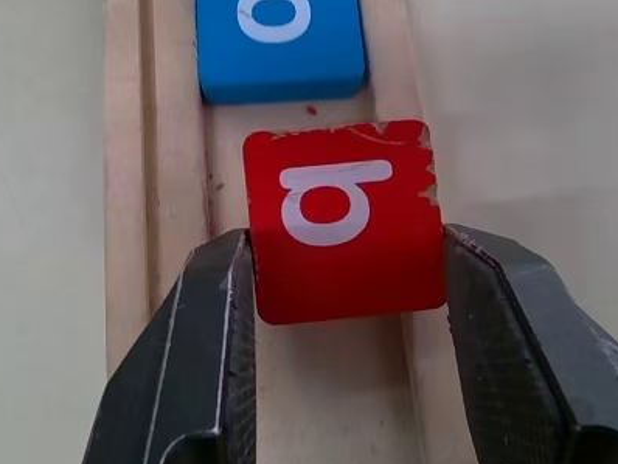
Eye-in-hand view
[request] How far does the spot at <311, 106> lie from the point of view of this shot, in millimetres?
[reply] About 120 mm
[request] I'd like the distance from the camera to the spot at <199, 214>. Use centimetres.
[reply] About 11.2 cm
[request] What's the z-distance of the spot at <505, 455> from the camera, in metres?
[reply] About 0.074 m
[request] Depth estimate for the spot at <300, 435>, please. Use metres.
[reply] About 0.107 m
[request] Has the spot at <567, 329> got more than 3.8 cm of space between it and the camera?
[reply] Yes
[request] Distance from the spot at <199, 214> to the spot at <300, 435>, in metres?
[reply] About 0.043 m
